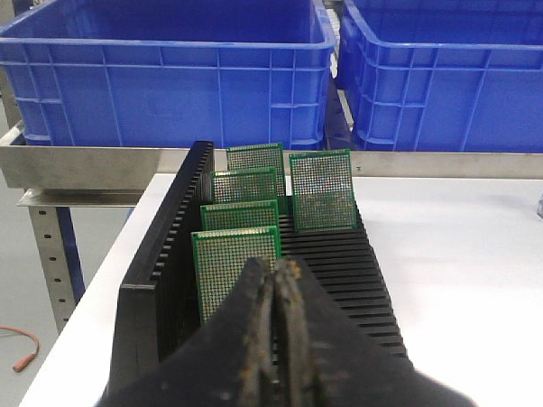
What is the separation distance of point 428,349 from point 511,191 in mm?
317

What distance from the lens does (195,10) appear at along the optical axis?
75.8cm

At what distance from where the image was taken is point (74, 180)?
0.60 m

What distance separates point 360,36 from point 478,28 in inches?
12.82

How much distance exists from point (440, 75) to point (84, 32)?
55.7cm

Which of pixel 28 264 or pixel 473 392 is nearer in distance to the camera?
pixel 473 392

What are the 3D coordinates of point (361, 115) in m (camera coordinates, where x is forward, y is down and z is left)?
(0.596, -0.118, -0.121)

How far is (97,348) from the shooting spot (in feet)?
1.12

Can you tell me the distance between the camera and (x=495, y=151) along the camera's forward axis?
0.60m

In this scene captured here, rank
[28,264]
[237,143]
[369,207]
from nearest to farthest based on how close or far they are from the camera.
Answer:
[369,207]
[237,143]
[28,264]

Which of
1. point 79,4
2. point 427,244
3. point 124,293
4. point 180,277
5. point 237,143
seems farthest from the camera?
point 79,4

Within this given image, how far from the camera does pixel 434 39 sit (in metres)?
0.78

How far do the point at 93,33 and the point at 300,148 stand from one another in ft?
1.43

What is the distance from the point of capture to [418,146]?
1.943 ft

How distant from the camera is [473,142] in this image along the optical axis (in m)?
0.59

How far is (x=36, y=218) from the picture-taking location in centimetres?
74.6

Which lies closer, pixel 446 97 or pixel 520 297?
pixel 520 297

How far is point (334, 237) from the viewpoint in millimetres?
415

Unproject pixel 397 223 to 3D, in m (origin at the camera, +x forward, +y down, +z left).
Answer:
(0.510, 0.023, -0.144)

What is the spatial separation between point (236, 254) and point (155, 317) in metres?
0.07

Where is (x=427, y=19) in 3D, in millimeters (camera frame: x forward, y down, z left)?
(765, -319, -269)

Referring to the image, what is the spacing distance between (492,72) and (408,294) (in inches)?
12.10
